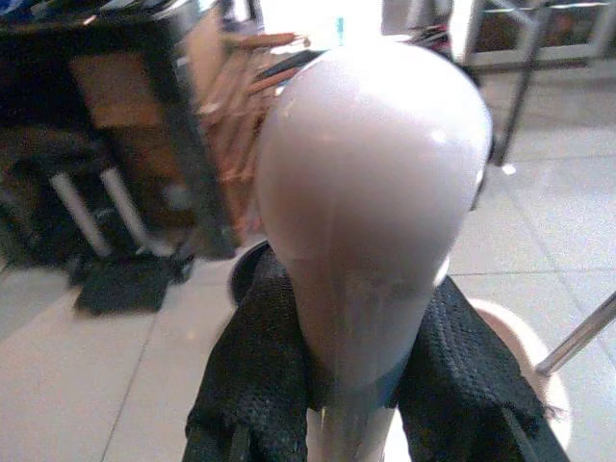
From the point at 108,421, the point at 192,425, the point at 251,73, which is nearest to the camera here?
the point at 192,425

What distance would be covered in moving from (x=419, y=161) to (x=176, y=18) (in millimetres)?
934

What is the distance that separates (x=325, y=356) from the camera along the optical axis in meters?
0.064

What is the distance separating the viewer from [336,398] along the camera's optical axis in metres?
0.071

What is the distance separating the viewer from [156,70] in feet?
2.711

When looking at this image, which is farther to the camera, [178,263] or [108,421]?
[178,263]

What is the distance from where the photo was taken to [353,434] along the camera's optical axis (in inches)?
3.15

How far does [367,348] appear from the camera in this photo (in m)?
0.061

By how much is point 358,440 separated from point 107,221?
1168 mm

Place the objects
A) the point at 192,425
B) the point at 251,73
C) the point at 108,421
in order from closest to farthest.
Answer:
1. the point at 192,425
2. the point at 108,421
3. the point at 251,73

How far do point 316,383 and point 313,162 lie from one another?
0.039m

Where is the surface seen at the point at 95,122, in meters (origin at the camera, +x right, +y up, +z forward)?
(-0.547, 0.273, 0.989)

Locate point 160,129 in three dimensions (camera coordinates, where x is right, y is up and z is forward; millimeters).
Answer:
(-405, 269, 1043)

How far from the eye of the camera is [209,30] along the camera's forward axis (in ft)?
3.573

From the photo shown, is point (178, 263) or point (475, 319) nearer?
point (475, 319)

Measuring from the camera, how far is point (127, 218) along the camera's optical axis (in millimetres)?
991

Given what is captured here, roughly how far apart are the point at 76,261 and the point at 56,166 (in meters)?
0.306

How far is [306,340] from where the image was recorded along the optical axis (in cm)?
6.6

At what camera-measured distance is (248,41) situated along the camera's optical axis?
124.7cm

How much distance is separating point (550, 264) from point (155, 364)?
104.4 cm

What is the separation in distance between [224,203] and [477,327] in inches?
41.08

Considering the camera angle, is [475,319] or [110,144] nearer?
[475,319]

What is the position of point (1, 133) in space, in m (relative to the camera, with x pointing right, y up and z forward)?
(-0.810, 0.255, 1.020)
